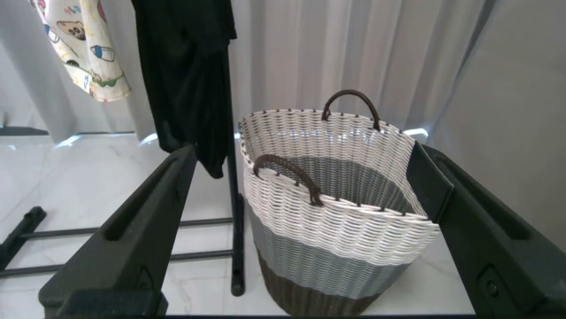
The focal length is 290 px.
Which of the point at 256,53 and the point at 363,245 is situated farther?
the point at 256,53

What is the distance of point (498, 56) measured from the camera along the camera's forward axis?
3.390ft

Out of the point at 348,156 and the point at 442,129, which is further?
the point at 442,129

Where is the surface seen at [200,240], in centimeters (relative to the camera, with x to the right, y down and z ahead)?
(-26.7, 26.9, 94.2)

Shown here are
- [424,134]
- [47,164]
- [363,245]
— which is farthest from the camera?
[424,134]

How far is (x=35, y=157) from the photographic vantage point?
128.3 centimetres

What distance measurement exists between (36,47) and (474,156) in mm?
1863

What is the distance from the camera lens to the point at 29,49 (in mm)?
1193

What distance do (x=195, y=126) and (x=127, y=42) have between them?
0.892 meters

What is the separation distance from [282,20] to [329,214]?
1.053 metres

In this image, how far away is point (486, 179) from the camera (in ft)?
3.421

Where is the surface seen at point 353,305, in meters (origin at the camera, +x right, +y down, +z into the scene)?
(0.165, 0.333, 0.646)

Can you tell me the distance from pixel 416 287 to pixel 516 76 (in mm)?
786

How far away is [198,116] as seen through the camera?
0.612 metres

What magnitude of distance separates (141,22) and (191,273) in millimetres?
670

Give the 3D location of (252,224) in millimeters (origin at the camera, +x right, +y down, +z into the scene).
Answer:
(-67, 153, 671)

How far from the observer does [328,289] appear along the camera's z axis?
2.023ft

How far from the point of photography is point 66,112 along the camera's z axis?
4.510ft

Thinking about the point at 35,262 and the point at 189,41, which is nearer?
the point at 189,41

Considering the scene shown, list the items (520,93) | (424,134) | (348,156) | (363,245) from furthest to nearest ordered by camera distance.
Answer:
1. (424,134)
2. (520,93)
3. (348,156)
4. (363,245)

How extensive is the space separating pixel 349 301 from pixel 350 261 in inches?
6.03

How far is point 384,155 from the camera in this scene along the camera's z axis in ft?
2.327

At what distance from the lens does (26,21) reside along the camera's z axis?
3.780 ft
